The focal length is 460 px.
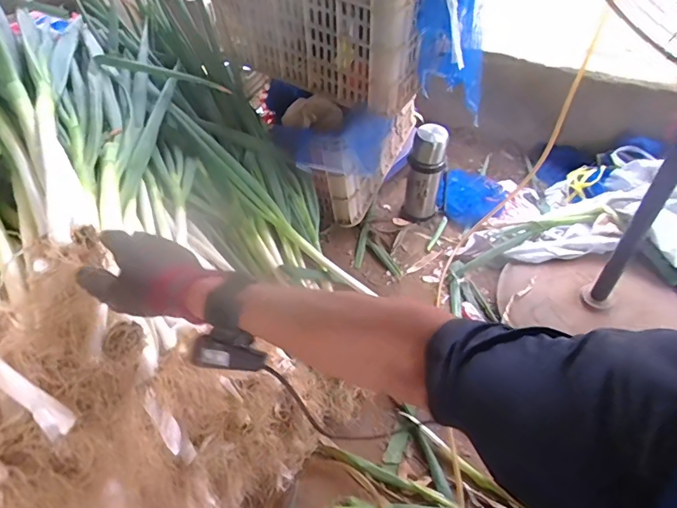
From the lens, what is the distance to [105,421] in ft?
1.61

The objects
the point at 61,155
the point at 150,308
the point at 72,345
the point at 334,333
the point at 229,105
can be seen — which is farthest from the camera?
the point at 229,105

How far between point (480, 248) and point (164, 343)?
934 millimetres

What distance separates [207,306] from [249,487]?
58.3 cm

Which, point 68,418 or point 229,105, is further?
point 229,105

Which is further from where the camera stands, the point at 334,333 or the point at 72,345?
the point at 72,345

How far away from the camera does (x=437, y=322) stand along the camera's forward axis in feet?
1.17

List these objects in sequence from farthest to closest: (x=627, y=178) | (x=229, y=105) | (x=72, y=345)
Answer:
(x=627, y=178)
(x=229, y=105)
(x=72, y=345)

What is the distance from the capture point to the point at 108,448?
49.7 centimetres

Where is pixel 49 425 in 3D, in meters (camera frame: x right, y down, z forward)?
(-0.273, 0.161, 0.431)

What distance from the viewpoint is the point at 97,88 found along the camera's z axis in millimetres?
805

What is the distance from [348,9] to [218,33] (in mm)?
408

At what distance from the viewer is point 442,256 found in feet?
4.20

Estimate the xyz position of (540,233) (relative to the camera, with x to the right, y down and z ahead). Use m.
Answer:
(0.540, -0.055, 1.224)

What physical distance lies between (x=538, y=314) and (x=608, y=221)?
31.3cm

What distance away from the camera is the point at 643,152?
4.109 ft

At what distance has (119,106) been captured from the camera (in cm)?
85.6

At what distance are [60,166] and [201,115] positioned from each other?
0.49m

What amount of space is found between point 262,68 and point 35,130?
2.101 ft

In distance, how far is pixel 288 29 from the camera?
3.416 ft

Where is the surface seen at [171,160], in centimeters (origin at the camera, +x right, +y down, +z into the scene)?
(-35.0, -19.6, 95.7)

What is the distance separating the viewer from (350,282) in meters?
1.09

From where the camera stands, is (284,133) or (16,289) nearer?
(16,289)
